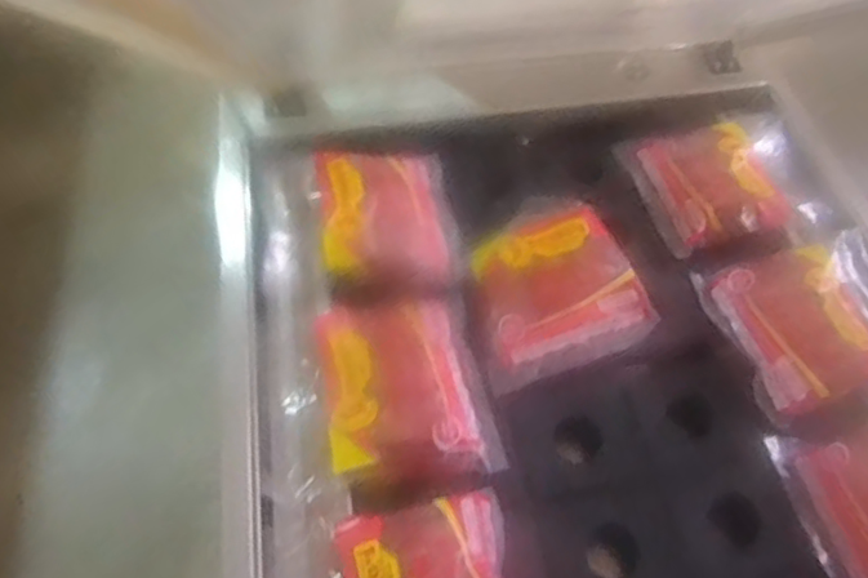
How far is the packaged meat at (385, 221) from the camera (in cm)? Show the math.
Opposite edges: (318, 227), (456, 228)
Actual size ≈ 11.6 cm
Size in pixels = √((456 - 318)² + (228 - 227)²) = 138 px
Focal length ≈ 750 px
Distance = focal length × actual size / size in pixels = 750 × 11.6 / 138 = 63.0 cm
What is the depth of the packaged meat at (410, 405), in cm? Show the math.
Opposite edges: (323, 405), (487, 405)
Actual size ≈ 12.1 cm
Size in pixels = 487 - 323 = 164 px
Distance = focal length × actual size / size in pixels = 750 × 12.1 / 164 = 55.3 cm
